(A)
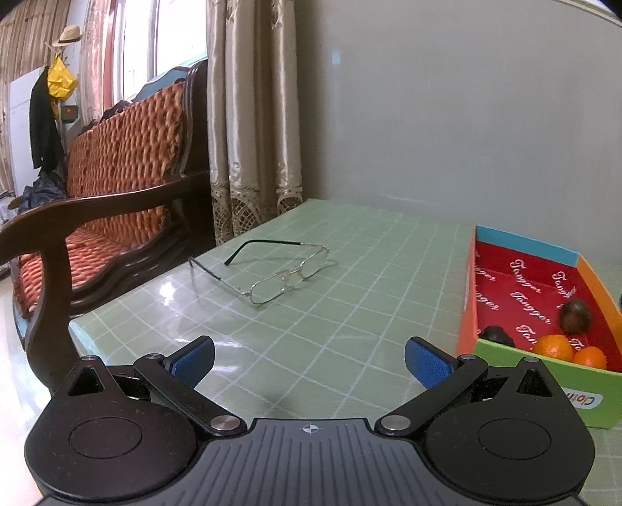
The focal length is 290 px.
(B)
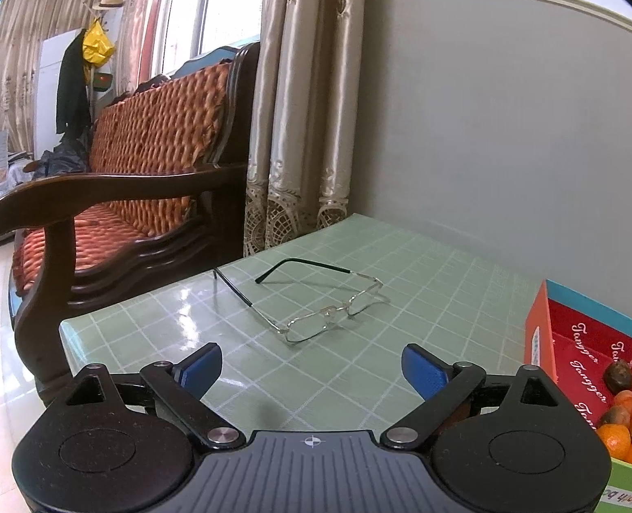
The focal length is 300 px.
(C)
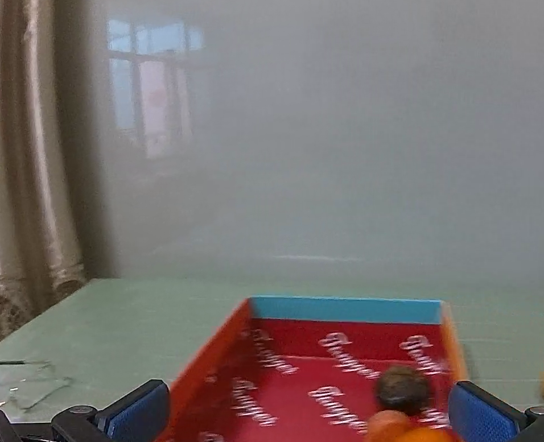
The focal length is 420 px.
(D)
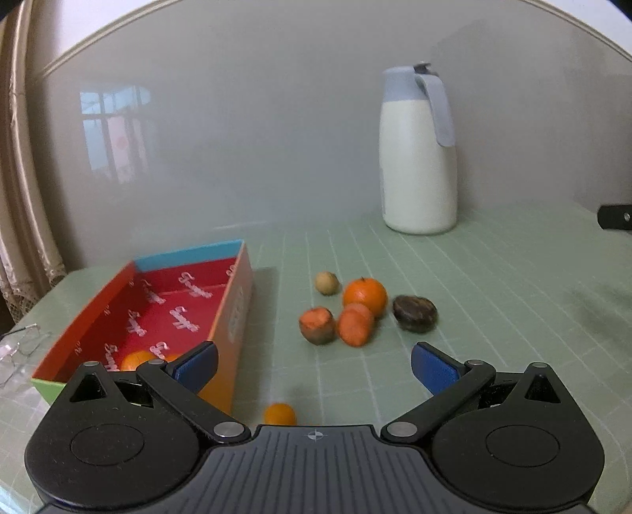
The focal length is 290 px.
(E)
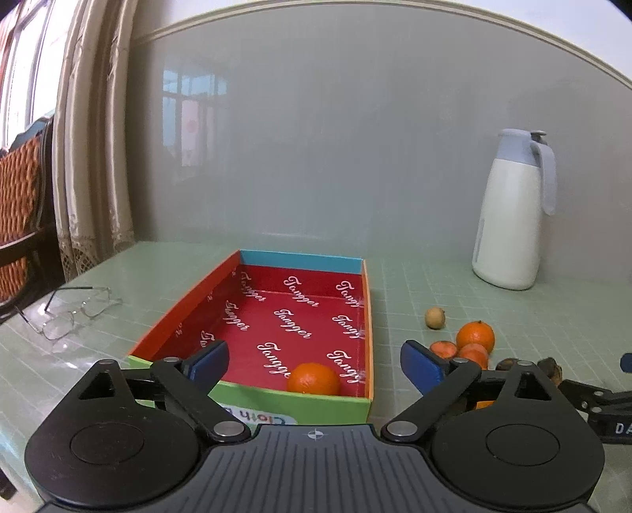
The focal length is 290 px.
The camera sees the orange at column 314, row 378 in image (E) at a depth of 20.3 cm.
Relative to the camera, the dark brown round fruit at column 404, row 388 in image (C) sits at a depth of 26.8 cm.
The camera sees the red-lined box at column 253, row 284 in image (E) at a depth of 40.5 cm.
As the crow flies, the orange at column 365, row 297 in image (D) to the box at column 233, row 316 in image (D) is 11.9 cm.
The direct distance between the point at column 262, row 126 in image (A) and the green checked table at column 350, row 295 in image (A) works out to 48.7 cm.
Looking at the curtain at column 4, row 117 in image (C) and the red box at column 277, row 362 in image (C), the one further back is the curtain.
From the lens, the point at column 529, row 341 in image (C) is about 34.3 cm away.
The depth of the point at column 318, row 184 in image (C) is 56.2 cm.
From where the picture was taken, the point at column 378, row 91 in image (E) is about 47.6 cm away.
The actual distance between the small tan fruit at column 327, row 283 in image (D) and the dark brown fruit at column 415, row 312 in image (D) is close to 11.0 cm.
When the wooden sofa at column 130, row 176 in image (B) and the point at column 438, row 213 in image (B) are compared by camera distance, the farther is the point at column 438, row 213 in image (B).
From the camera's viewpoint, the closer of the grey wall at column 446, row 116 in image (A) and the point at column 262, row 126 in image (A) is the grey wall at column 446, row 116 in image (A).
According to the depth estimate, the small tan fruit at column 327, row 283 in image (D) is 32.3 cm from the camera.
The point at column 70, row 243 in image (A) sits 88.7 cm from the camera.
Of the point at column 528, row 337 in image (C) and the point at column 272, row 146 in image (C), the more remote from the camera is the point at column 272, row 146 in image (C).
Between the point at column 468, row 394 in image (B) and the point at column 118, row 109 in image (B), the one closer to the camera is the point at column 468, row 394 in image (B).
